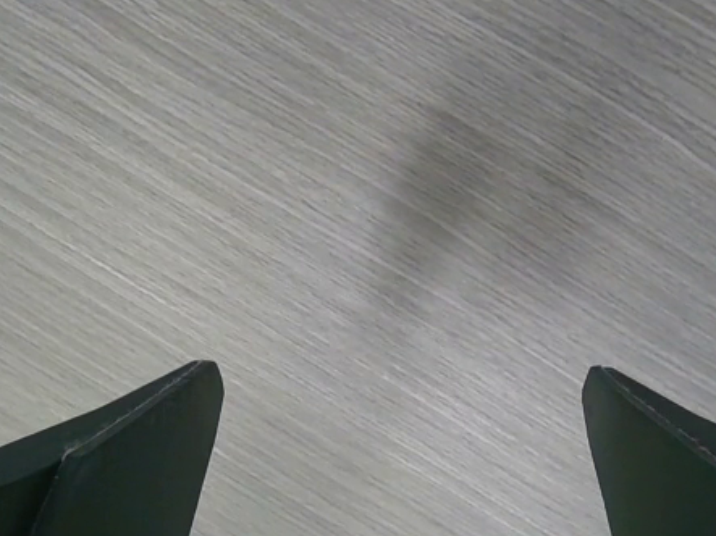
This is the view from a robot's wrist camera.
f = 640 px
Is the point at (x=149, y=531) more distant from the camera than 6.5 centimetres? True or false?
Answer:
true
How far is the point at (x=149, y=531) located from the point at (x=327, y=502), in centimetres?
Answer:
19.0 centimetres
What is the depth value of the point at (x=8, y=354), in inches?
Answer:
12.4 inches
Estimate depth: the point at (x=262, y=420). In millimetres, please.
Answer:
289 millimetres
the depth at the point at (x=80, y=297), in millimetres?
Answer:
300 millimetres
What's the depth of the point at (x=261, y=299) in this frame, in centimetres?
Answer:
27.9 centimetres
